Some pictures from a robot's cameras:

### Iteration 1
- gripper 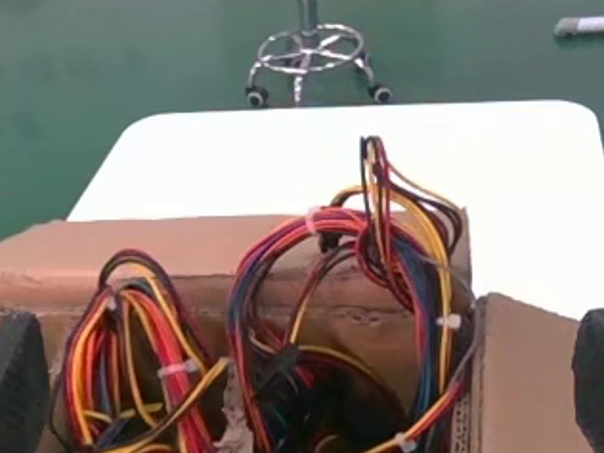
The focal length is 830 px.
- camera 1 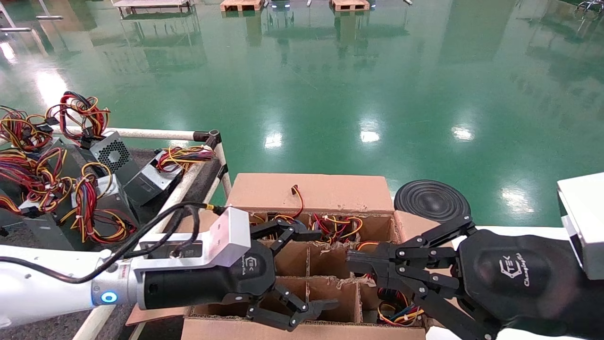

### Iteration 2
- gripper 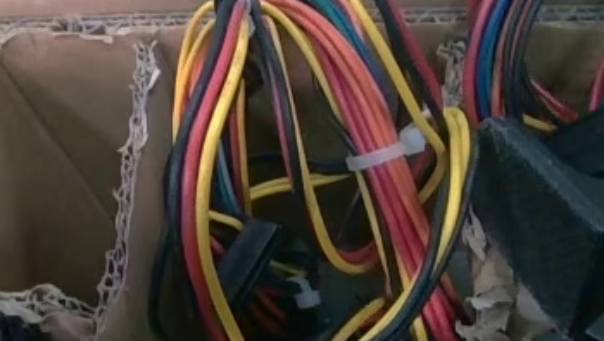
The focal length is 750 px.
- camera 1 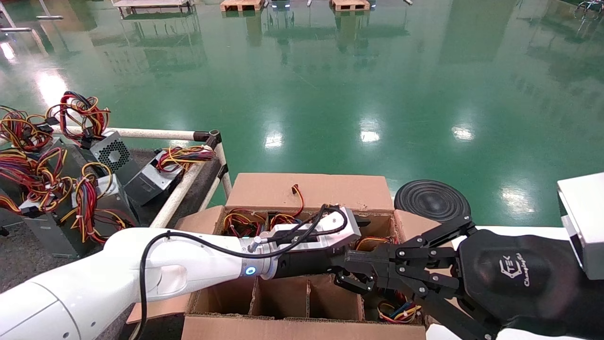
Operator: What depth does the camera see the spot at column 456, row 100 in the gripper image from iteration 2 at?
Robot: ~18.1 cm.
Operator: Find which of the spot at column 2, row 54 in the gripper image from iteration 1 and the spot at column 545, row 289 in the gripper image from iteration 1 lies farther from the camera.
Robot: The spot at column 2, row 54 in the gripper image from iteration 1.
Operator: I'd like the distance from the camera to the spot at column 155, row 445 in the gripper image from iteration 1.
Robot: ~30.5 cm.
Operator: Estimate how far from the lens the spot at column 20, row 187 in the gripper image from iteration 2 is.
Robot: ~24.1 cm.
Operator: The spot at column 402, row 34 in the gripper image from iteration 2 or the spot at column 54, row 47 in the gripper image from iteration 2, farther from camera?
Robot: The spot at column 54, row 47 in the gripper image from iteration 2.
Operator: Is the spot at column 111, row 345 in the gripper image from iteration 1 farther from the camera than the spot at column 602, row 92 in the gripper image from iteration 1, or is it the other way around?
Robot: The spot at column 602, row 92 in the gripper image from iteration 1.
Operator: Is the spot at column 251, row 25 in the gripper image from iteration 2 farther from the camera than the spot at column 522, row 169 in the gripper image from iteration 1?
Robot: No.
